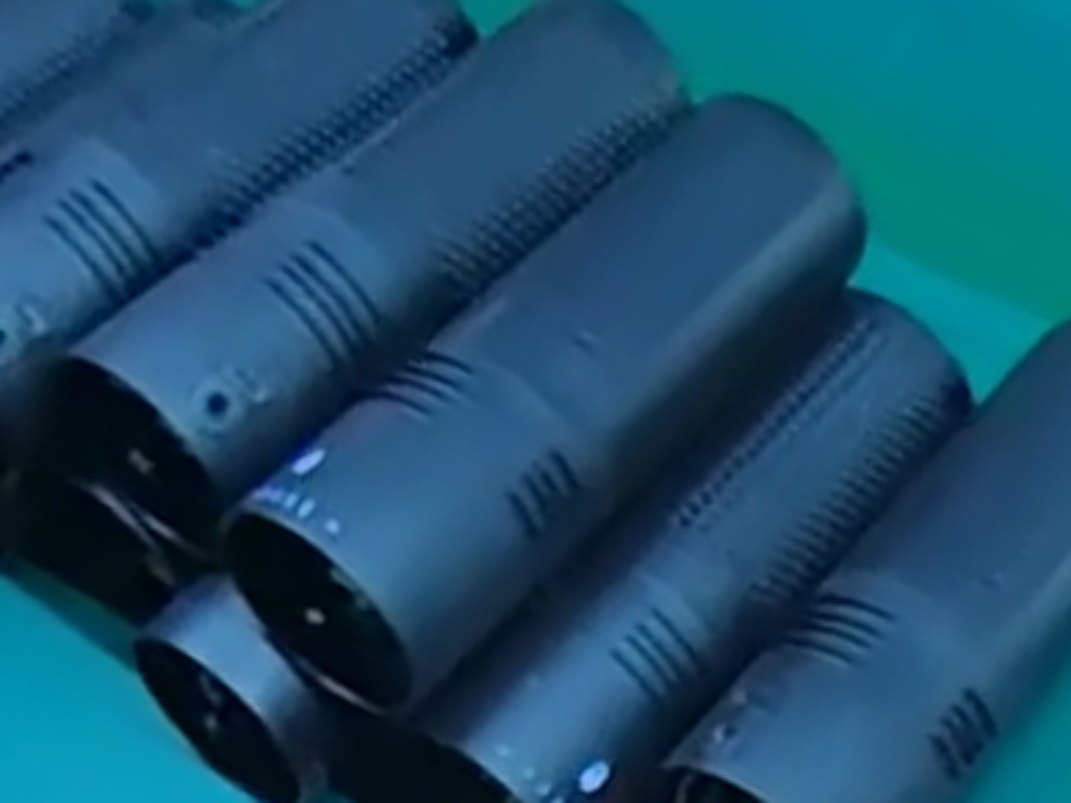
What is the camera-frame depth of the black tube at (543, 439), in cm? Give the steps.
Opposite edges: (275, 643), (827, 147)
Physical size across the line of sight: about 16.4 cm
Size in the image = sqrt((827 - 275)^2 + (643 - 147)^2) = 742 px
Focal length: about 2060 px
Distance from the camera = focal length * physical size / size in the image = 2060 * 16.4 / 742 = 45.5 cm
